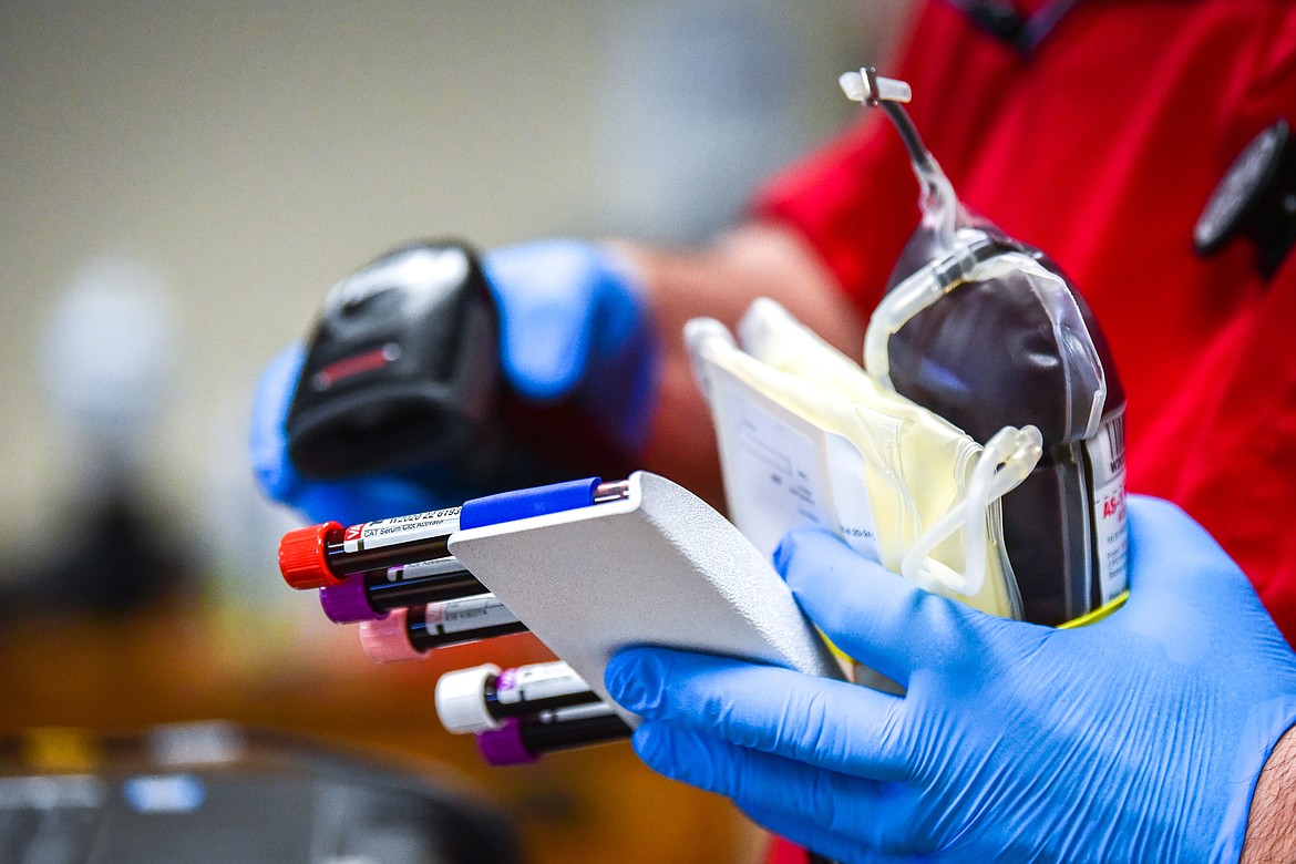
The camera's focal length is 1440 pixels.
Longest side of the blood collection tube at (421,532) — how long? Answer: It measures roughly 10.1 cm.
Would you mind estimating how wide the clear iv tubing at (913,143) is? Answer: It measures about 0.5 cm.
